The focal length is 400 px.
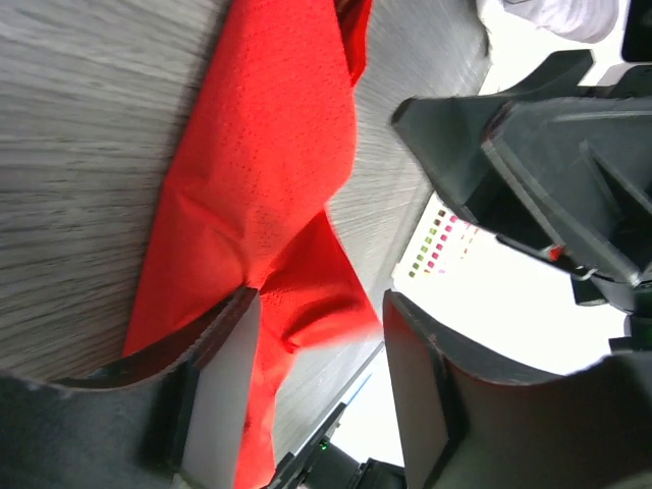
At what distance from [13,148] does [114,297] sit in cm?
4.6

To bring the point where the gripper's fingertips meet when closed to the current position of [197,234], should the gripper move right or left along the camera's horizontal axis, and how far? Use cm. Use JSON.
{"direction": "left", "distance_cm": 3.0}

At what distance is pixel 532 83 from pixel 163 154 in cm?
17.9

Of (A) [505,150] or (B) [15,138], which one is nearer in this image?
(B) [15,138]

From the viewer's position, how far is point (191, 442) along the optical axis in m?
0.072

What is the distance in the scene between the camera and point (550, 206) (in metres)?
0.129

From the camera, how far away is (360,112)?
178mm

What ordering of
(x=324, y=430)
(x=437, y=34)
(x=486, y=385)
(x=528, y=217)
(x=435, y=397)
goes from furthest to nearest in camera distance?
(x=324, y=430)
(x=437, y=34)
(x=528, y=217)
(x=435, y=397)
(x=486, y=385)

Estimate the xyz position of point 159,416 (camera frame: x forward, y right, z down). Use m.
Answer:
(0.058, -0.025, 0.025)

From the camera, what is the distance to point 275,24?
0.302ft

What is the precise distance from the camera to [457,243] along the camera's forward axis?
40.1cm

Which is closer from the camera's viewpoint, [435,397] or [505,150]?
[435,397]

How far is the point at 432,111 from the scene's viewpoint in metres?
0.161

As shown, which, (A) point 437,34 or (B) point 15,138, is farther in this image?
(A) point 437,34

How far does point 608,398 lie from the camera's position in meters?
0.035

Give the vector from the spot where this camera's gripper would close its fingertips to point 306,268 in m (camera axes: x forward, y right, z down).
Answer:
(0.005, -0.005, -0.010)

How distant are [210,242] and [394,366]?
62mm

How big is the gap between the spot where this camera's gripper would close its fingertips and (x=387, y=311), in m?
0.032

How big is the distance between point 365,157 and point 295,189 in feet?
0.327

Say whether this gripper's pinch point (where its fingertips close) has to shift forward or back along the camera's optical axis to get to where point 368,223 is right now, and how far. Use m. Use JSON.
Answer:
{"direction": "forward", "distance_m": 0.123}

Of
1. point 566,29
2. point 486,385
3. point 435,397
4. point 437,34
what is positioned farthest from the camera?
point 566,29

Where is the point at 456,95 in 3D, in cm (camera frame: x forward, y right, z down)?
(31.9, 10.4, -12.1)

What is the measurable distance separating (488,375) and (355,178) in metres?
0.154

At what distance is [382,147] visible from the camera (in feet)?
0.740

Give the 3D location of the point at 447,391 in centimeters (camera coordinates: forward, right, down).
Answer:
(6.9, 2.1, 2.5)

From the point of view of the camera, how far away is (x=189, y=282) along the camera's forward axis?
107 millimetres

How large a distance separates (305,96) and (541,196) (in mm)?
81
